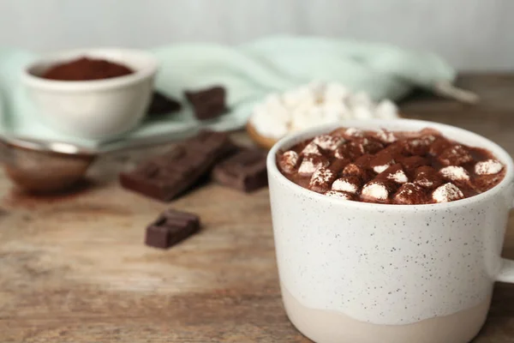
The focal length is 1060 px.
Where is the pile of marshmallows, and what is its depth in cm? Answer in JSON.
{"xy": [315, 108], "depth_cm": 59.0}
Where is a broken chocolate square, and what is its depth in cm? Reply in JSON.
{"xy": [171, 229], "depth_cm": 50.2}
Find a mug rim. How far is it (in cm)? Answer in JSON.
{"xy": [388, 125], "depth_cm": 46.3}
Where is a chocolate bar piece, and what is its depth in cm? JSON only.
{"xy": [178, 166], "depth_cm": 56.5}
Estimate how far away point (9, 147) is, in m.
0.554
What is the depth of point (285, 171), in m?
0.427
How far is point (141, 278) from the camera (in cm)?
47.7
